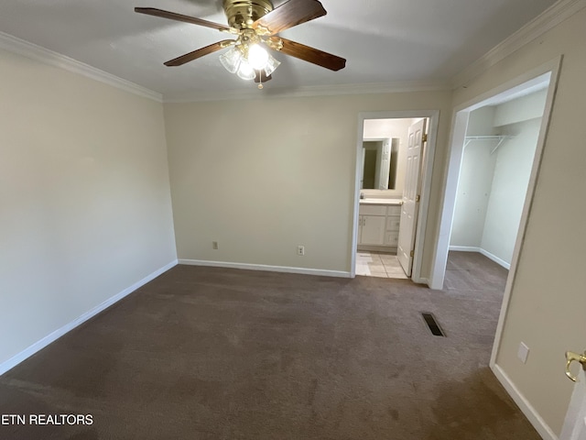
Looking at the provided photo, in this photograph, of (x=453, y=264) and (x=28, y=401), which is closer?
(x=28, y=401)

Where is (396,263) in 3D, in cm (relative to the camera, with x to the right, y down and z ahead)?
(164, 69, 392)

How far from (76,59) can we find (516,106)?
5212 millimetres

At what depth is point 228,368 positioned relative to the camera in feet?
6.26

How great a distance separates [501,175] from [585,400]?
427cm

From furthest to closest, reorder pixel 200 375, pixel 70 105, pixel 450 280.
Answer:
pixel 450 280 > pixel 70 105 > pixel 200 375

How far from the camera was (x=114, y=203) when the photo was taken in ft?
8.87

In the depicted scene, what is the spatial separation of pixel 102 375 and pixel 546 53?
11.9 feet

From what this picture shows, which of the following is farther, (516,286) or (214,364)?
(214,364)

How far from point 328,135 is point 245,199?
137cm

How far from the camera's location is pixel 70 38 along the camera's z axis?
1.77 meters

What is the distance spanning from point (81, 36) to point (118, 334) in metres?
2.39

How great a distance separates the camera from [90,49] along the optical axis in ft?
6.33

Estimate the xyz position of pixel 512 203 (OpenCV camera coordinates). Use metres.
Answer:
(3.31, -0.26, 3.75)

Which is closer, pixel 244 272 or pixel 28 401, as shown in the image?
pixel 28 401

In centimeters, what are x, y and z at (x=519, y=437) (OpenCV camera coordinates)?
(128, 123, 140)

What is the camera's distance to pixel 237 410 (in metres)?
1.58

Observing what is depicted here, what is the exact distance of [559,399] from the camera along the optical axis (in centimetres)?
132

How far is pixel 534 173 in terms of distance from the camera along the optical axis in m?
1.51

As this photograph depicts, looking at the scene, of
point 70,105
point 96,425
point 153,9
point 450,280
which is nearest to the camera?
point 153,9

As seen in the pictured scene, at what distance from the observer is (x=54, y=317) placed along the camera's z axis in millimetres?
2193

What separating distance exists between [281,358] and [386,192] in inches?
139

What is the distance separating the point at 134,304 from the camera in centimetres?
274
